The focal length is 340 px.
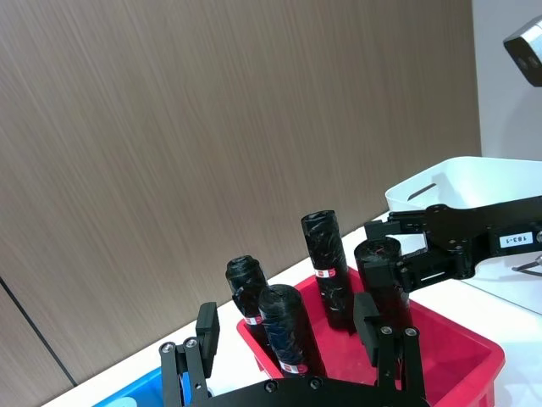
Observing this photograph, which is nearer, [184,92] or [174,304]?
[184,92]

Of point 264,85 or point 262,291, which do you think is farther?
point 264,85

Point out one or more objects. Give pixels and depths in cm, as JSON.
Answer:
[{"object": "black roll", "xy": [284, 329], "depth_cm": 29.0}]

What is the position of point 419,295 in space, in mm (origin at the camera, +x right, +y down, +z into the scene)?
(213, 140, 480)

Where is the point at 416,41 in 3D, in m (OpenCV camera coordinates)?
(0.299, -0.325, 0.687)

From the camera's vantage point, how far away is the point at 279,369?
349 mm

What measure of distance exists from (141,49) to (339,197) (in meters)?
0.437

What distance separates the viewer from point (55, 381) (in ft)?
1.632

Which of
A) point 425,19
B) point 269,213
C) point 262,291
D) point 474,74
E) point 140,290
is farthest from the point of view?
point 474,74

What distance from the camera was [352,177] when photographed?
0.684 m

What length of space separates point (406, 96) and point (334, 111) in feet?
0.612

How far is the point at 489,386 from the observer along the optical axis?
10.78 inches

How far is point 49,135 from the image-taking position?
43.9 cm

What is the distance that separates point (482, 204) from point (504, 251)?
0.423m

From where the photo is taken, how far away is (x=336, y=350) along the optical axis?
0.433 metres

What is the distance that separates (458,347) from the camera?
1.084ft

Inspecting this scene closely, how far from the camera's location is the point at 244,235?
23.54 inches

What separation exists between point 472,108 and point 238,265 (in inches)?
29.10
